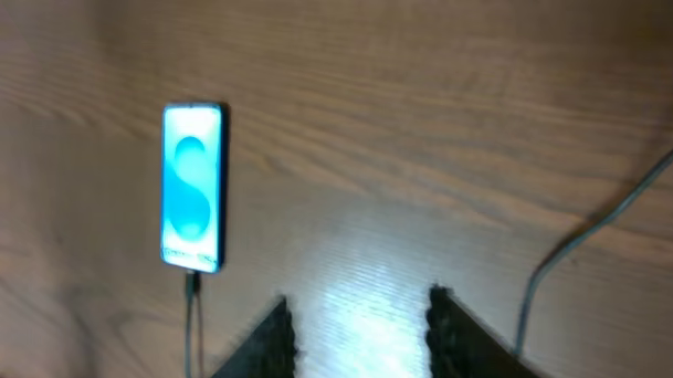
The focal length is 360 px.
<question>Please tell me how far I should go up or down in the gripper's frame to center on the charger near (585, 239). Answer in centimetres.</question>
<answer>It's 5.2cm down in the gripper's frame.</answer>
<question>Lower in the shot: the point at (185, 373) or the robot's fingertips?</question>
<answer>In the shot, the point at (185, 373) appears lower than the robot's fingertips.</answer>
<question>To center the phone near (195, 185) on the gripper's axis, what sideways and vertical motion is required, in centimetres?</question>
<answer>Go 15.0cm to the left and 6.0cm down.</answer>
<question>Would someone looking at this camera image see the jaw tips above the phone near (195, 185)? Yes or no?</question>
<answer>No.</answer>
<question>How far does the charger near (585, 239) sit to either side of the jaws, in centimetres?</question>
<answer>Approximately 15.5cm to the right.</answer>
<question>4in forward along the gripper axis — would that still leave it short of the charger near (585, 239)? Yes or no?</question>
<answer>Yes</answer>
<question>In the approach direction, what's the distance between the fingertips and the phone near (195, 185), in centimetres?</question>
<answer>The phone near (195, 185): 24.3cm.</answer>
